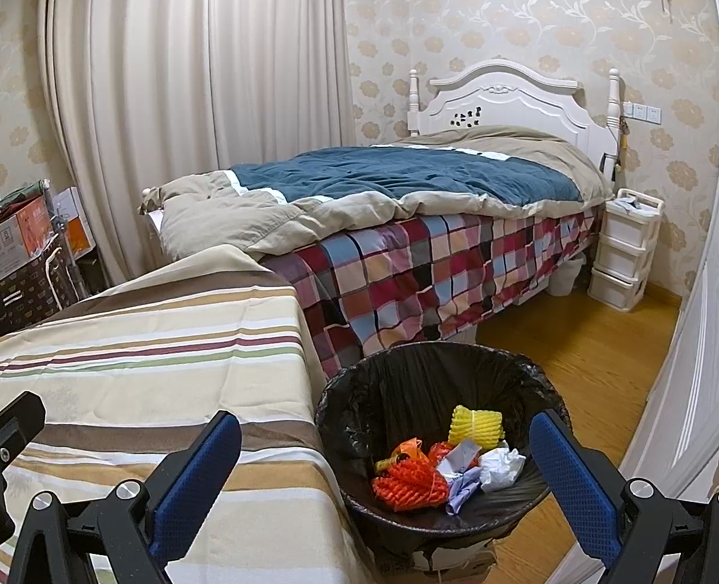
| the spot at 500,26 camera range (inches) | 67.9 |
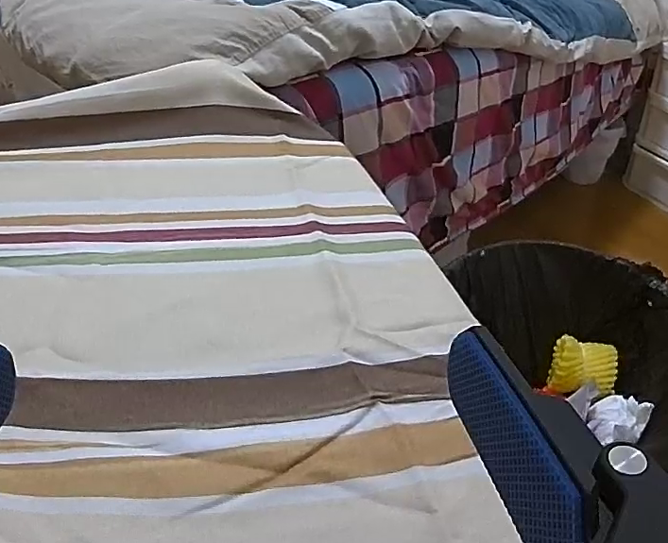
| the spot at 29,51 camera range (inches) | 24.9 |
